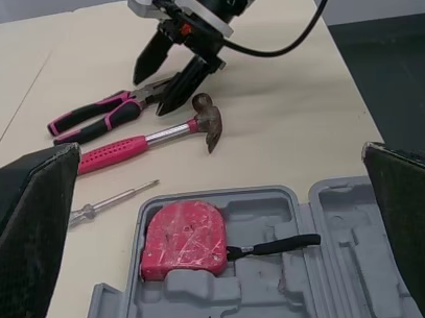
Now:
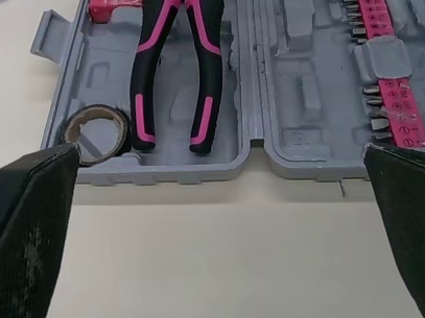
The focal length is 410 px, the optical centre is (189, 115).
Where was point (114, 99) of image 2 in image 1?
out of view
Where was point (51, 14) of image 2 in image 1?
[103, 288]
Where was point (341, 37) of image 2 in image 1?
out of view
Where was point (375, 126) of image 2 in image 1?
out of view
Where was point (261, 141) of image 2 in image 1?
out of view
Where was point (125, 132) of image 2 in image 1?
out of view
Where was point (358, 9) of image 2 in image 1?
out of view
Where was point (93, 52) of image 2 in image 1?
out of view
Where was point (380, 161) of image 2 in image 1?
on the gripper
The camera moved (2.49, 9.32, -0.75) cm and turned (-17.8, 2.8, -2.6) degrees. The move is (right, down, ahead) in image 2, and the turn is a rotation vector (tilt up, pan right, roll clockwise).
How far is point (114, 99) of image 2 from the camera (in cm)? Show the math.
Match in image 1: out of view, so can't triangulate
Estimated depth ~ 26.2 cm
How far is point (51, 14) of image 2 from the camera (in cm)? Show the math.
Match in image 1: (103, 288)
Lens distortion: small
With the camera's turn undone = (103, 288) rotated by (17.8, -2.8, 2.6) degrees = (84, 148)
Disparity in y = 148 - 14 = 134 px
Pixels from centre = 148 - 115 = 33 px
Depth = (focal length * move down - pixels from centre * move ahead) / disparity = (410 * 9.32 - 33 * (-0.75)) / 134 = (3821.2 - (-24.75)) / 134 = 3845.95 / 134 = 28.7 cm
